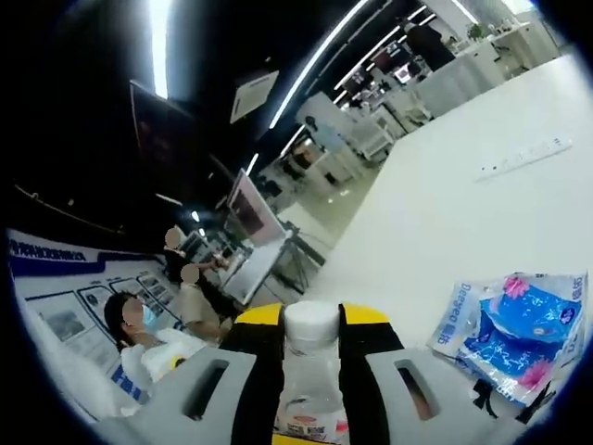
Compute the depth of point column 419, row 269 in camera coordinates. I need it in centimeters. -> Maybe 30.5 cm.
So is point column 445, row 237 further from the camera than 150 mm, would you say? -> Yes
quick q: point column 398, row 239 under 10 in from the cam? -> No
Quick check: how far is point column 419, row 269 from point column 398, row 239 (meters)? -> Approximately 0.119 m.
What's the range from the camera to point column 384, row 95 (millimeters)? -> Approximately 2765 mm.
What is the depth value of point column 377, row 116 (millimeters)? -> I'd estimate 3164 mm.
